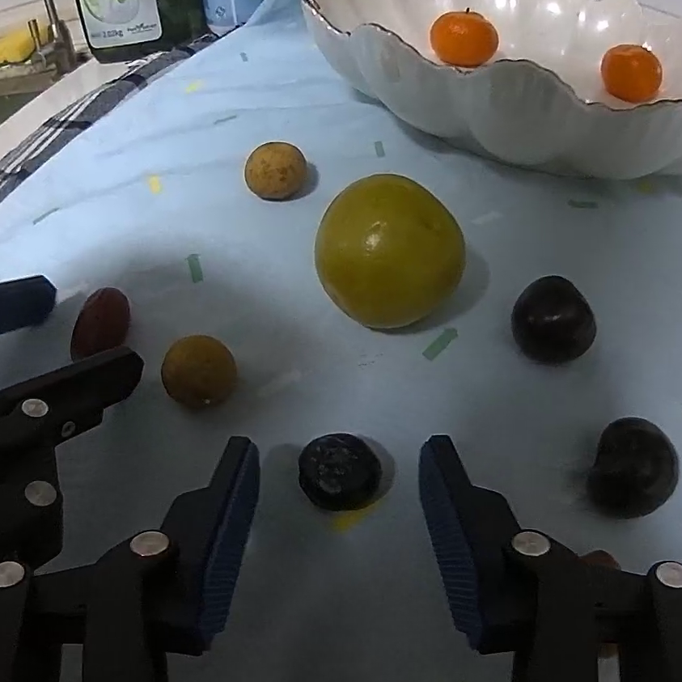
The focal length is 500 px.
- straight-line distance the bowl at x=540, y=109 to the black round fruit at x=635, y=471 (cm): 13.0
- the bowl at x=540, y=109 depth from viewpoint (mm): 164
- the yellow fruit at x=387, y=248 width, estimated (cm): 4.6
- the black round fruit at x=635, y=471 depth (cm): 11.0
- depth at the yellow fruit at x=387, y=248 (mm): 140
